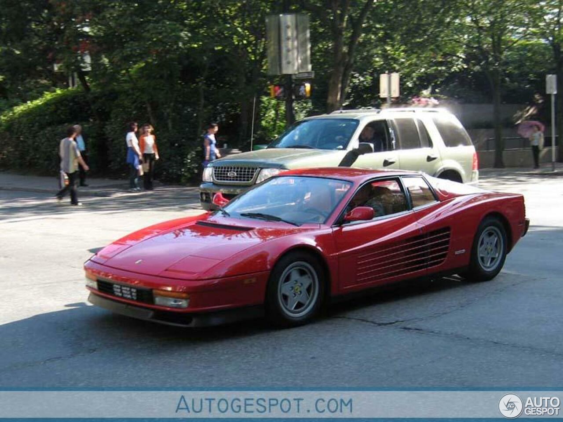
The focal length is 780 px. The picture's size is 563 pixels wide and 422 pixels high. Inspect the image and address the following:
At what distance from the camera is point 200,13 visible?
2236cm

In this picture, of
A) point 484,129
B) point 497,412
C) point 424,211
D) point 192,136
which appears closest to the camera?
point 497,412

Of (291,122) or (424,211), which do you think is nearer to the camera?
(424,211)

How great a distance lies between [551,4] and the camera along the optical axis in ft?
89.1

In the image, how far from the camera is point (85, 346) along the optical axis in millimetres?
6117

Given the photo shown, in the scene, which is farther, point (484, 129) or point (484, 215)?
point (484, 129)

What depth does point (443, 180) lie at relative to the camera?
334 inches

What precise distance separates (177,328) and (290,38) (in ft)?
45.9

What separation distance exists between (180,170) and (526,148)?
1618cm

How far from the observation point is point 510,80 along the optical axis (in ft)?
111

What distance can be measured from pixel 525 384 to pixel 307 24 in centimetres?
1590

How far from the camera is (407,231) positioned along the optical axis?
7461 mm

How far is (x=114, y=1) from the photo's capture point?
70.4 feet

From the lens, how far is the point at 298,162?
1170 centimetres

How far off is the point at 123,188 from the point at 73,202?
13.0 ft

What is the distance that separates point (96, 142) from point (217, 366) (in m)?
21.0

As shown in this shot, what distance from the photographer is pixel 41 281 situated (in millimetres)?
8656

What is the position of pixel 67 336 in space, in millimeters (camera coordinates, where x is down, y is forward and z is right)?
(1037, 6406, -1764)

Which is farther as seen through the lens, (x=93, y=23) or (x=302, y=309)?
(x=93, y=23)

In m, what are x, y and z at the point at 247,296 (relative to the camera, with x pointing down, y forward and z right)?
(0.68, 6.20, -0.27)

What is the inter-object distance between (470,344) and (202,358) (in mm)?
2067

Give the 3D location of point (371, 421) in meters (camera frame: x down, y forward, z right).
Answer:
(1.22, 4.52, 0.52)

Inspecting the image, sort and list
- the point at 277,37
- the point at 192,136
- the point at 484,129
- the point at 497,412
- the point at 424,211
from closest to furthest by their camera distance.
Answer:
the point at 497,412, the point at 424,211, the point at 277,37, the point at 192,136, the point at 484,129
